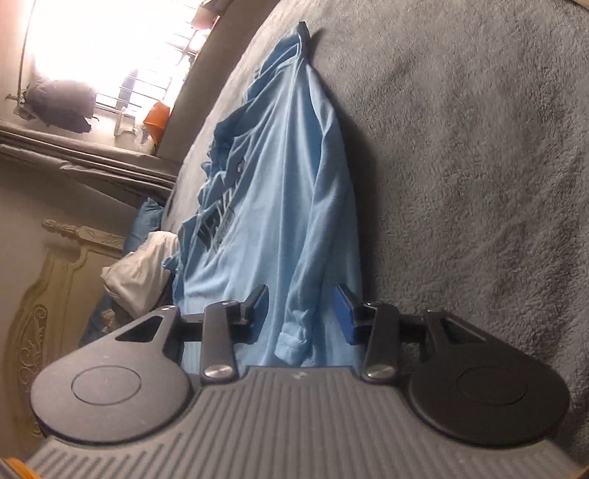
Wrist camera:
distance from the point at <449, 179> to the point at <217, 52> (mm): 1526
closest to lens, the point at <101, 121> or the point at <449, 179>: point at <449, 179>
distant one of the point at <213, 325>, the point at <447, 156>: point at <447, 156>
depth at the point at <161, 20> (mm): 1475
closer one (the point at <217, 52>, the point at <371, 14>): point at <371, 14>
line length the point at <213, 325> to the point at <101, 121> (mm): 2748
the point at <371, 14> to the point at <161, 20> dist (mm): 2238
